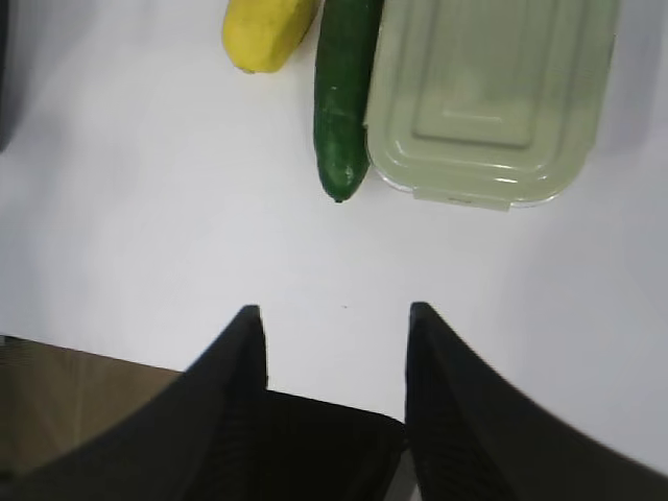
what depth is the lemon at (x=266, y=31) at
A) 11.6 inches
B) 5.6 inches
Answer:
A
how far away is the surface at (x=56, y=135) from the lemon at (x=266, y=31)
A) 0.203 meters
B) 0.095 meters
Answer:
A
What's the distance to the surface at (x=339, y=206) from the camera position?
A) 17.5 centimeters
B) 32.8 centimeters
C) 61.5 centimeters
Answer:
B
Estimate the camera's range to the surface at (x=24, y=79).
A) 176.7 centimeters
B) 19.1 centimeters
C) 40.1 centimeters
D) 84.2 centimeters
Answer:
C
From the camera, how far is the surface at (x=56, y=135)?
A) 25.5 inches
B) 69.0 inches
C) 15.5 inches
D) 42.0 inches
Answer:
C
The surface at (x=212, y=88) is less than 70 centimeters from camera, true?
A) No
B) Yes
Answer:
B
